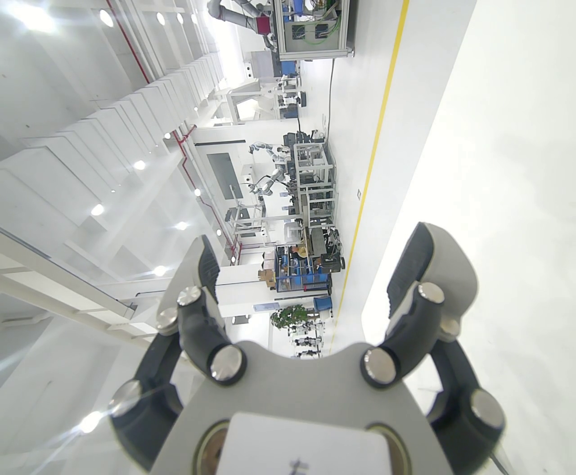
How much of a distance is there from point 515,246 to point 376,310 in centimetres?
51.1

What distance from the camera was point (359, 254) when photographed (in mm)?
3040

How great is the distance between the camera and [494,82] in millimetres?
213

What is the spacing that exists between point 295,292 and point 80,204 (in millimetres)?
4833

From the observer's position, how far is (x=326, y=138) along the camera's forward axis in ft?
15.290

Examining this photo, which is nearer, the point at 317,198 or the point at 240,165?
the point at 317,198

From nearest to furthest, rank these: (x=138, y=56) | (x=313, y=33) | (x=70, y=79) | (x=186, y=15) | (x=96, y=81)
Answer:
(x=313, y=33) → (x=70, y=79) → (x=96, y=81) → (x=138, y=56) → (x=186, y=15)

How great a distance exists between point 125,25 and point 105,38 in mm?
615

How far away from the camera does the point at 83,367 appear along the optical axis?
3.901 meters

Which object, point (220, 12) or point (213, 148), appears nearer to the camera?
point (220, 12)

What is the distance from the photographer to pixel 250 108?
253.82 inches

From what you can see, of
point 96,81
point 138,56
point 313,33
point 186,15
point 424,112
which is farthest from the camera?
point 186,15

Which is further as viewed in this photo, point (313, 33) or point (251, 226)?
point (251, 226)

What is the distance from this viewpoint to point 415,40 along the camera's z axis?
53.73 inches

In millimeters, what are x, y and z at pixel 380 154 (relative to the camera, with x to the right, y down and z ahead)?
(771, -698, 2058)

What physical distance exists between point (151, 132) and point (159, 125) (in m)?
0.281

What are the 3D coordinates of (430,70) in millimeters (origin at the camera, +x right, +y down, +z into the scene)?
(787, -955, 1260)

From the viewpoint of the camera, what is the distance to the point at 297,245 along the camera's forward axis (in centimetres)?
482.2

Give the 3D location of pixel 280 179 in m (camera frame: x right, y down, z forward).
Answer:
(-0.535, -0.916, 4.285)

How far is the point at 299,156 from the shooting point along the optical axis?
441.8cm

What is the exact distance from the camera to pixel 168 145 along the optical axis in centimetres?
564.8

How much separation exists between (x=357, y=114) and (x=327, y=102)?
1.824m

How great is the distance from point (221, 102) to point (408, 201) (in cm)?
784.9
